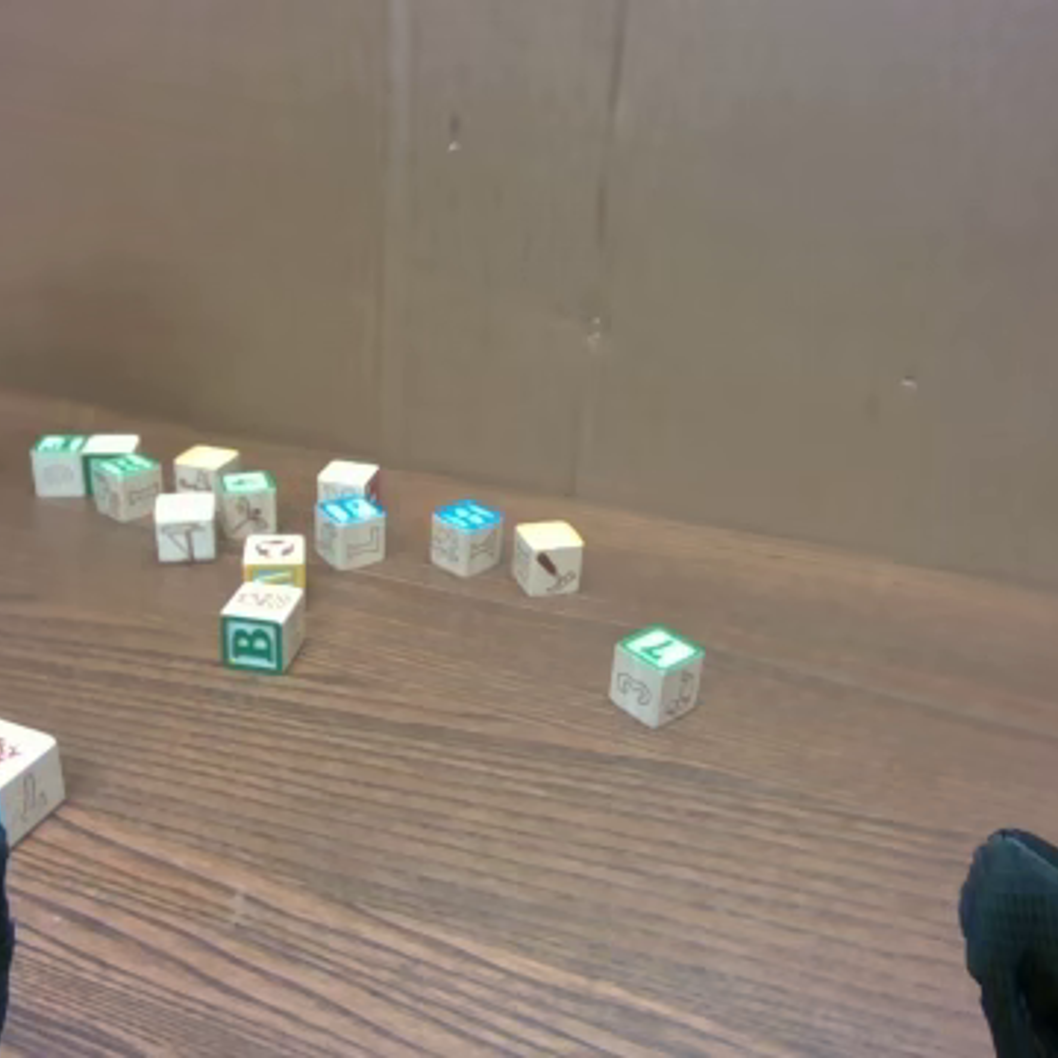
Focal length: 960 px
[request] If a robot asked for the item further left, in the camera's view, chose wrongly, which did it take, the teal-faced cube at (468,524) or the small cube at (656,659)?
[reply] The small cube.
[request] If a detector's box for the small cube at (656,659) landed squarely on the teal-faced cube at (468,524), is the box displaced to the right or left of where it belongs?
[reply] Left.
